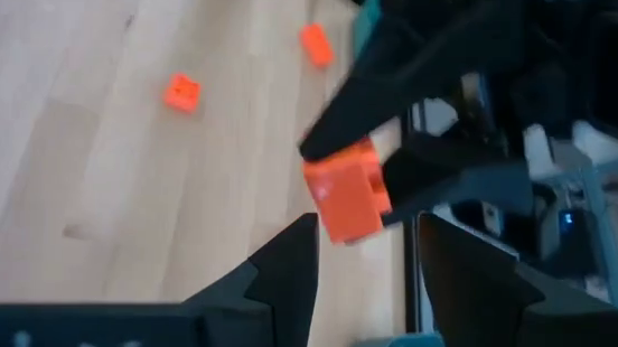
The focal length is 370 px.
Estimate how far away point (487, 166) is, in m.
0.151
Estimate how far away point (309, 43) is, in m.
0.600
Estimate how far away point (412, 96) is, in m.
0.126
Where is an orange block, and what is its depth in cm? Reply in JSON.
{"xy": [314, 40], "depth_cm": 60.1}
